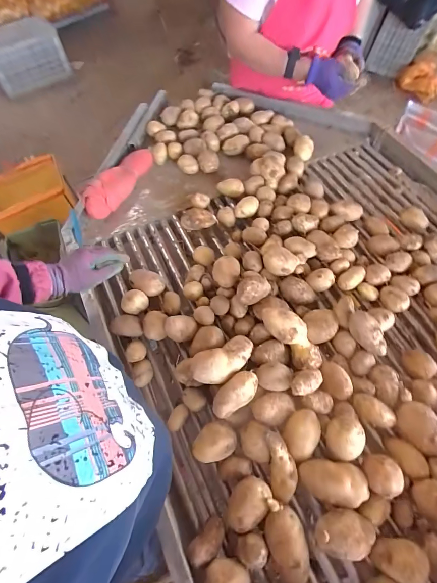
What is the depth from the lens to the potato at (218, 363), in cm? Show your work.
Edges: (191, 375), (253, 348)
Physical size across the line of sight ≈ 12.9 cm
Apparent size = √((253 - 191)² + (375 - 348)²) = 68 px
Focal length ≈ 310 px
Distance = focal length · physical size / apparent size = 310 · 12.9 / 68 = 58.8 cm
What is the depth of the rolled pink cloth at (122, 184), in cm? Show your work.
Edges: (148, 148), (87, 214)
Physical size across the line of sight ≈ 25.0 cm
Apparent size = √((148 - 87)² + (214 - 148)²) = 90 px
Distance = focal length · physical size / apparent size = 310 · 25.0 / 90 = 86.1 cm
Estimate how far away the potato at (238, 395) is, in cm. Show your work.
Edges: (214, 414), (256, 375)
Physical size across the line of sight ≈ 10.3 cm
Apparent size = √((256 - 214)² + (414 - 375)²) = 57 px
Distance = focal length · physical size / apparent size = 310 · 10.3 / 57 = 56.0 cm
